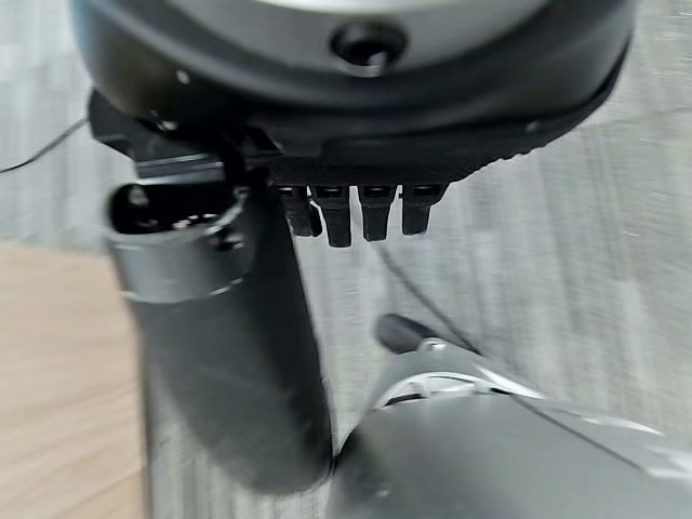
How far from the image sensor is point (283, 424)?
8.9cm

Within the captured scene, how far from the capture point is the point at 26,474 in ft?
1.636

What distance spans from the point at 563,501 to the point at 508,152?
0.267 ft

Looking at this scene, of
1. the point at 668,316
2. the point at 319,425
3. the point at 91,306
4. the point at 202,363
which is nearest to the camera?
the point at 202,363

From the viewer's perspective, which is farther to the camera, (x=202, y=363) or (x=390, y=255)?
(x=390, y=255)

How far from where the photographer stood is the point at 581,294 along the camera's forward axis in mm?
522

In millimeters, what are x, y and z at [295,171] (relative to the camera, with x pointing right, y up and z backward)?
(-9, 19, -62)

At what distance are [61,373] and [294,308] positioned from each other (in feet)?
2.299

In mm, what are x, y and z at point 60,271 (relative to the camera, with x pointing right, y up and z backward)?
(-487, -3, -561)

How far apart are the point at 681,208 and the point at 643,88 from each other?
0.207m

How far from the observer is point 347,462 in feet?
0.348

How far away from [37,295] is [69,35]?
2.214 feet

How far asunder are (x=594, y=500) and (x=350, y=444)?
0.241ft

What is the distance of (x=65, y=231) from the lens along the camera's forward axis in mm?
713

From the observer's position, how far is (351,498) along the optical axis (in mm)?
87

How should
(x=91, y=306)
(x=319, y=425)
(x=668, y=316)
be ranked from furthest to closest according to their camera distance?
(x=91, y=306)
(x=668, y=316)
(x=319, y=425)

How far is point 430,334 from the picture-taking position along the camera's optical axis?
1.815 feet

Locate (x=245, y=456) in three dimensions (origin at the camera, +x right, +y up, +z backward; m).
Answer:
(-0.030, -0.057, -0.099)

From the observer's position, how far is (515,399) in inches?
5.27

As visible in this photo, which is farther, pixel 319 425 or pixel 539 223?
pixel 539 223

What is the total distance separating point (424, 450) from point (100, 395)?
0.719 metres

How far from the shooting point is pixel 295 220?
0.116 meters

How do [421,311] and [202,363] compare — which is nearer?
[202,363]
